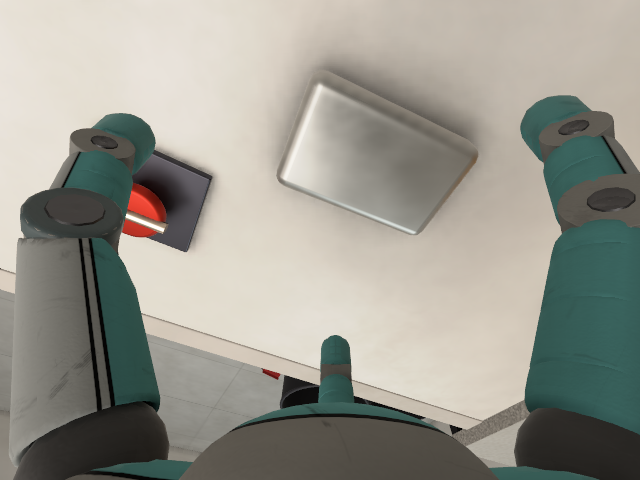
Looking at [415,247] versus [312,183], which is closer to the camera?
[312,183]

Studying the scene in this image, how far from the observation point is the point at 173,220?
0.290 metres

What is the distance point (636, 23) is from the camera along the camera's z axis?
0.644ft

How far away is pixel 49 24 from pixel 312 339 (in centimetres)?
39.2

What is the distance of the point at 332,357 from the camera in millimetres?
206

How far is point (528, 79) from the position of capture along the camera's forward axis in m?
0.217

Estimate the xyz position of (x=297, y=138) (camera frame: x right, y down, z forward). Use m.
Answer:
(-0.016, -0.074, 0.219)

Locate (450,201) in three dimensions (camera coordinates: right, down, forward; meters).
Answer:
(0.121, -0.036, 0.278)

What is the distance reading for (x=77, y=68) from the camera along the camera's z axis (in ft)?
0.727

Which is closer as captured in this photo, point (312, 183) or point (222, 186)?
point (312, 183)

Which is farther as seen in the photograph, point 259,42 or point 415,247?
point 415,247

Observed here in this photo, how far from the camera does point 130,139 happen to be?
12.0 cm

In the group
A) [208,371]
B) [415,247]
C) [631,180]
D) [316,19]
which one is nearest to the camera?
[631,180]

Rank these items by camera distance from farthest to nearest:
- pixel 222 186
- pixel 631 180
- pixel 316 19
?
pixel 222 186, pixel 316 19, pixel 631 180

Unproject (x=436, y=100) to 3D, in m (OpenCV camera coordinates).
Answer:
(0.089, -0.106, 0.227)

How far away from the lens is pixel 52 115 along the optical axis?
242 millimetres

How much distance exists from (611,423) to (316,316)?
342mm

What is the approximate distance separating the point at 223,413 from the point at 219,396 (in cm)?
25.7

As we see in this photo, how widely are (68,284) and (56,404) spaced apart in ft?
0.084

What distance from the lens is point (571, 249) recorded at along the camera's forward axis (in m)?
0.073

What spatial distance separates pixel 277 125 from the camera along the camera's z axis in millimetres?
242

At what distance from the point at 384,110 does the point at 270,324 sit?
29.5cm

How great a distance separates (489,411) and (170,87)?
64.7 centimetres
